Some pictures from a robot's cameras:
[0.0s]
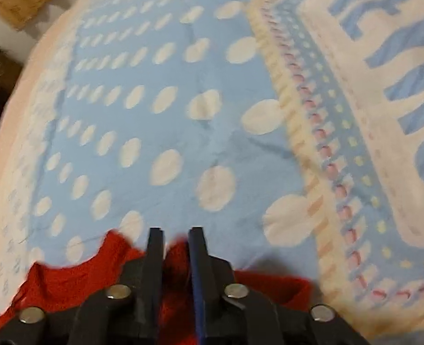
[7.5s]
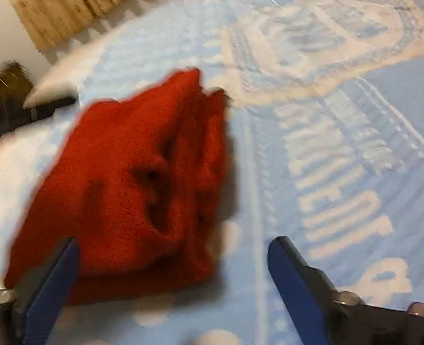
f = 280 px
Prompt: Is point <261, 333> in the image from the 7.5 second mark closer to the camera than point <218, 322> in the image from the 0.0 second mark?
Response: no

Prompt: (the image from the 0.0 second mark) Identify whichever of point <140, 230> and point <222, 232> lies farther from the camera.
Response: point <140, 230>

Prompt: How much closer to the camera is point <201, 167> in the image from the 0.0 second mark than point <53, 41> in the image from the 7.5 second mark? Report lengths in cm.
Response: 178.0

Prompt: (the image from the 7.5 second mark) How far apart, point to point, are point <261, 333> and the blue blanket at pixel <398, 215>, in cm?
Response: 9.5

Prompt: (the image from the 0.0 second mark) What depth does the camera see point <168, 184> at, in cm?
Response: 22.3

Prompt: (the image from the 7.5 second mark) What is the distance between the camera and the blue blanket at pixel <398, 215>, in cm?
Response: 12.8

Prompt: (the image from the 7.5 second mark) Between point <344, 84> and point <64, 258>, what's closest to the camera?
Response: point <64, 258>

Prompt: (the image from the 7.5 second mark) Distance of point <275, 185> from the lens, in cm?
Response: 19.7

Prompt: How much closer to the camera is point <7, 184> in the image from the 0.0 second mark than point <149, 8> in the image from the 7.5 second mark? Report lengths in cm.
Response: 147.3

